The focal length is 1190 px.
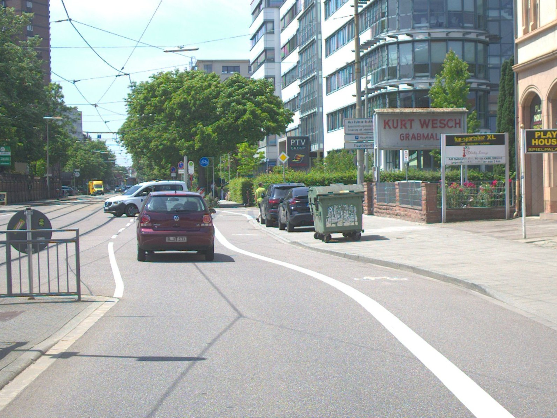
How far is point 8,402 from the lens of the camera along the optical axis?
8236mm

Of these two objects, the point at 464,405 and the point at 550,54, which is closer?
the point at 464,405

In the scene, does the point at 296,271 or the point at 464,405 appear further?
the point at 296,271

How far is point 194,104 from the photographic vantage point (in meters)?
78.7

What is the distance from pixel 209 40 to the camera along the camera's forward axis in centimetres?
5769

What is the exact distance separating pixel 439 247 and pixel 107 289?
10637 mm

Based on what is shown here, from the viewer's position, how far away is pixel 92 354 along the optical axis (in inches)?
413

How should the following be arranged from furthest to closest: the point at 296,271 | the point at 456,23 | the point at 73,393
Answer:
the point at 456,23
the point at 296,271
the point at 73,393

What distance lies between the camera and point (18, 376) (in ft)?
30.0

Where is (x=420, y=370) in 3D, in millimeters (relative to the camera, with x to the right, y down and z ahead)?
(1161, 1304, 9738)

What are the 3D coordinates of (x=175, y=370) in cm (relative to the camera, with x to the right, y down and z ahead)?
(-83, 130, 963)

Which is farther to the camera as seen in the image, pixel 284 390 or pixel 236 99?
pixel 236 99

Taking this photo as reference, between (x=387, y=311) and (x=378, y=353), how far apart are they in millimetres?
3593

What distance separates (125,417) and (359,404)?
64.0 inches

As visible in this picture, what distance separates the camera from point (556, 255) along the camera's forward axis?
21694 millimetres

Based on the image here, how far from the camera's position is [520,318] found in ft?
44.7

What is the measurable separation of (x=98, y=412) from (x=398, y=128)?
152 feet

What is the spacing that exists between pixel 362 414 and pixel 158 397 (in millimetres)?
1507

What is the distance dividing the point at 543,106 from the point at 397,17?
1505 inches

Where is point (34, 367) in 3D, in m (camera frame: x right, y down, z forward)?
(-1.99, 1.29, 9.76)

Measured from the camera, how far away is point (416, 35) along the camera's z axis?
7462cm

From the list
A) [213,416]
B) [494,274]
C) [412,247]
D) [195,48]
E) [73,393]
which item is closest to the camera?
[213,416]

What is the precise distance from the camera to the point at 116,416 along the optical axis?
25.5 feet
